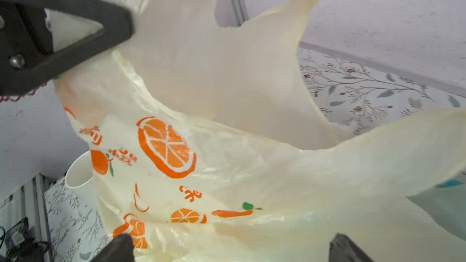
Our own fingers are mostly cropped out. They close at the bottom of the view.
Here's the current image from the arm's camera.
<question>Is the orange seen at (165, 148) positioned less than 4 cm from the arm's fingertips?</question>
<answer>nope</answer>
